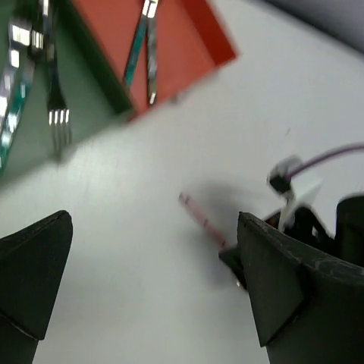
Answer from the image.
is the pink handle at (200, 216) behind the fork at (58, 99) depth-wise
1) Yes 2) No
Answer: 1
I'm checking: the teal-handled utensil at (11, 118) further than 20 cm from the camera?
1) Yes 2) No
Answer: 1
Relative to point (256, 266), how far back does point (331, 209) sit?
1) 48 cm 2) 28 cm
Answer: 1
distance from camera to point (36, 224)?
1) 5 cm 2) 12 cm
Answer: 2
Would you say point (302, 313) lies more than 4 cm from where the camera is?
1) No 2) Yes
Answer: 2
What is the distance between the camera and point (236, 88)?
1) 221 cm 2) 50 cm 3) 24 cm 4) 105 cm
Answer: 2
